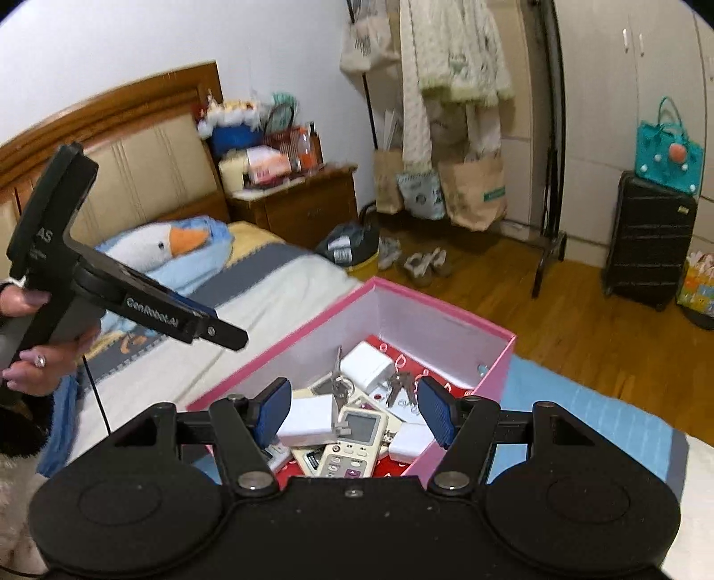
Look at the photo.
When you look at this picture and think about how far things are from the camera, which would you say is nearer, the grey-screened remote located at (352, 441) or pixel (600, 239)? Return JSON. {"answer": "grey-screened remote located at (352, 441)"}
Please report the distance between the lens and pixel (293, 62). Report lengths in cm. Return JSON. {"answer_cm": 116.7}
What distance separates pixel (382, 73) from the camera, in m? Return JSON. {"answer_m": 1.417}
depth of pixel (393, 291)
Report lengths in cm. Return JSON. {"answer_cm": 43.1}
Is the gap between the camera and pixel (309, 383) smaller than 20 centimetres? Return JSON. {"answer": false}
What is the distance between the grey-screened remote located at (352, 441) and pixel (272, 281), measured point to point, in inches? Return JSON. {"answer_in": 18.2}
